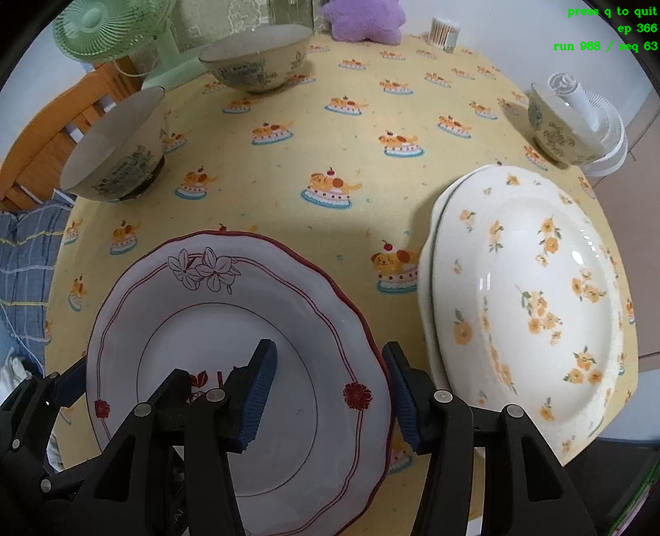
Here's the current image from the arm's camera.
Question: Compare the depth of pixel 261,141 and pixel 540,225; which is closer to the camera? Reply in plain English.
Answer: Pixel 261,141 and pixel 540,225 differ in depth, and the closer of them is pixel 540,225.

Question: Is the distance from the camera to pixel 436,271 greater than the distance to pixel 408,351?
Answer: no

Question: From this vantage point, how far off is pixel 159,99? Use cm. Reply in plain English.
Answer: Pixel 159,99 sits 12.9 cm from the camera.

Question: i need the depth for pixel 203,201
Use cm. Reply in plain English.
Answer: Pixel 203,201 lies at roughly 17.6 cm from the camera.

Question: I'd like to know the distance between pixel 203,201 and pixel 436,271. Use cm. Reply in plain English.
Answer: The real-world distance between pixel 203,201 and pixel 436,271 is approximately 17.3 cm.

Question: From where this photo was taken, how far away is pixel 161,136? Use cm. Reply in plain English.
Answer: The distance from the camera to pixel 161,136 comes out to 14.9 cm.

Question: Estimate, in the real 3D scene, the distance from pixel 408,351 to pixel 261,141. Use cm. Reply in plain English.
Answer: From pixel 408,351 to pixel 261,141 it is 20.4 cm.

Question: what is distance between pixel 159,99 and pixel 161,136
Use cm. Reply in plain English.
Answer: The distance separating pixel 159,99 and pixel 161,136 is roughly 3.3 cm.

